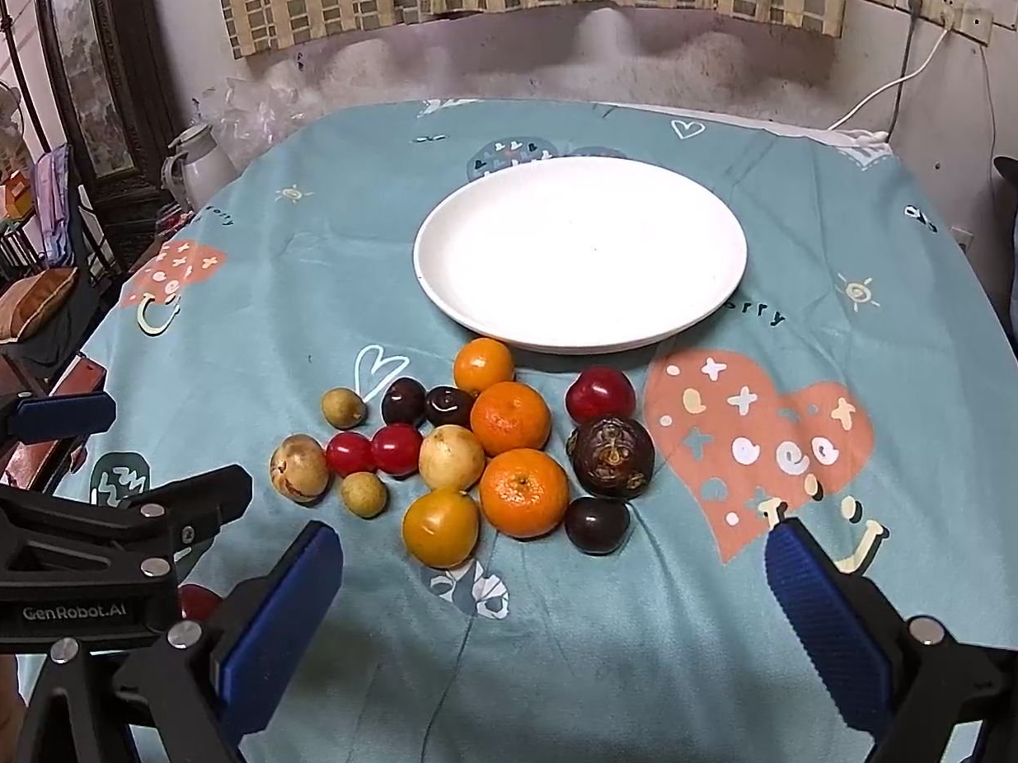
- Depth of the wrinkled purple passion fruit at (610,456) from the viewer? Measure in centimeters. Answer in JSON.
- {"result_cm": 25.9}
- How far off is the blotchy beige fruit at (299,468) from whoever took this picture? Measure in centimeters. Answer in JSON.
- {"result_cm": 26.2}
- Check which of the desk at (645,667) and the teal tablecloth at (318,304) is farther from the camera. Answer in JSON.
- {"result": "teal tablecloth"}
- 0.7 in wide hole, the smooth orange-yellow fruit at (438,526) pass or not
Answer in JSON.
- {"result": false}
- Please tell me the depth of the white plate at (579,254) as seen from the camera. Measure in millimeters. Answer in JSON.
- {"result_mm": 404}
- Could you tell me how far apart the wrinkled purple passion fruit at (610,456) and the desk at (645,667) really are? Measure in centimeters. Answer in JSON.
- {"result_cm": 10.9}
